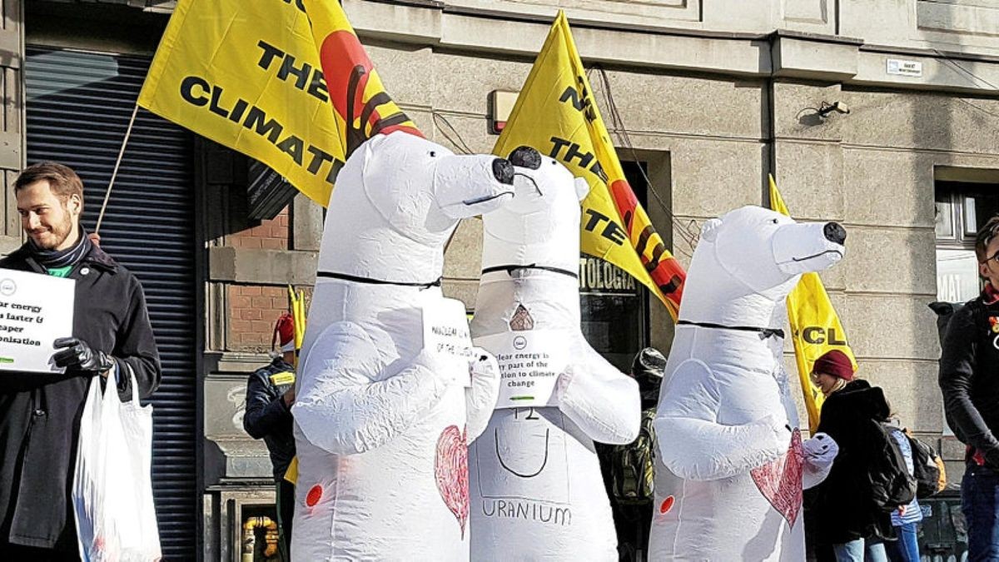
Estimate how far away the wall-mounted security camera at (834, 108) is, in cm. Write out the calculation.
Opposite edges: (815, 113), (849, 106)
Real size ≈ 25.7 cm
Size in the image = √((849 − 815)² + (113 − 106)²) = 35 px
Focal length ≈ 1600 px
Depth = focal length × real size ÷ size in the image = 1600 × 25.7 ÷ 35 = 1174.9 cm
